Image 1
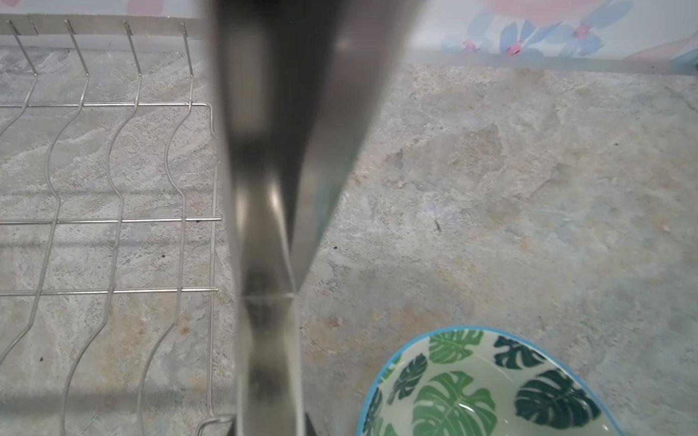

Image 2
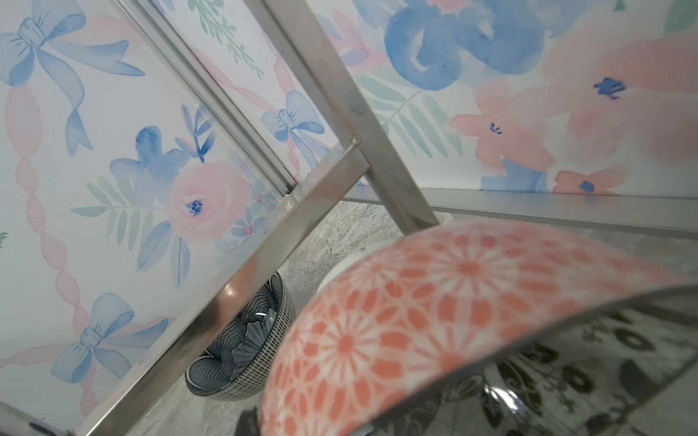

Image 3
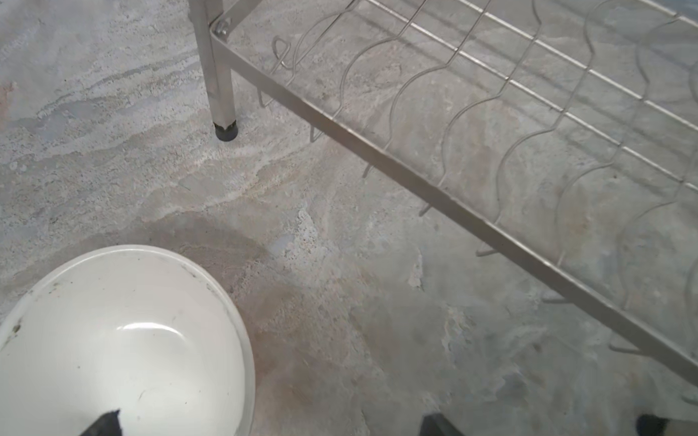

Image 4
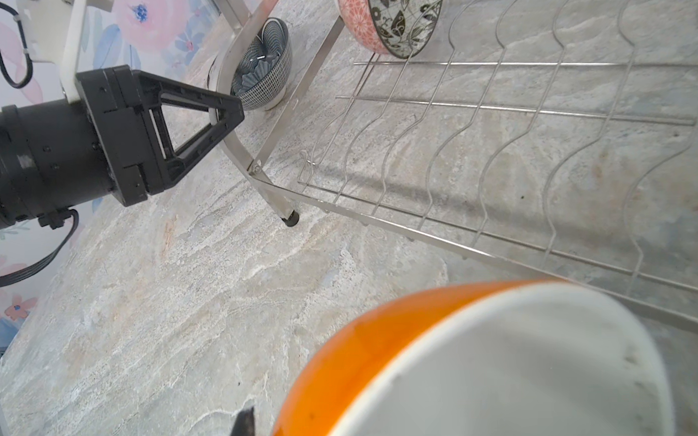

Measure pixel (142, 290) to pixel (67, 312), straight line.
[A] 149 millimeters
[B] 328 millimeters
[A]

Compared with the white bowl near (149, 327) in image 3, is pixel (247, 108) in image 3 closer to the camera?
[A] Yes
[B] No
[B]

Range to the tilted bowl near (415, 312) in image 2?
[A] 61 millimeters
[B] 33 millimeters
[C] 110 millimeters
[A]

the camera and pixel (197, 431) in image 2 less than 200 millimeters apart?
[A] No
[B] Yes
[A]

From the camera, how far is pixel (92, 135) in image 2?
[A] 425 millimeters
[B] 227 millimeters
[A]

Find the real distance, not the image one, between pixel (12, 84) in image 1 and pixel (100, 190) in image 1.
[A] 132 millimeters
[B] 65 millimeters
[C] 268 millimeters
[A]

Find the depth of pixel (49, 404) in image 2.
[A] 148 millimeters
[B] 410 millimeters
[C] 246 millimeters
[B]

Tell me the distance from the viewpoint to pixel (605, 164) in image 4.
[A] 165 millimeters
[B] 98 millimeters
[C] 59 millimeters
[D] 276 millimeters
[D]

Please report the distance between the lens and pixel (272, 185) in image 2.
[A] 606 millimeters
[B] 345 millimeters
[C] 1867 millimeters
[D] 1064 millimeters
[A]

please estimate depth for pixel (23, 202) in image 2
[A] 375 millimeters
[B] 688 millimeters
[A]

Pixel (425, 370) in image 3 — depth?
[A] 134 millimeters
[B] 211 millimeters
[B]

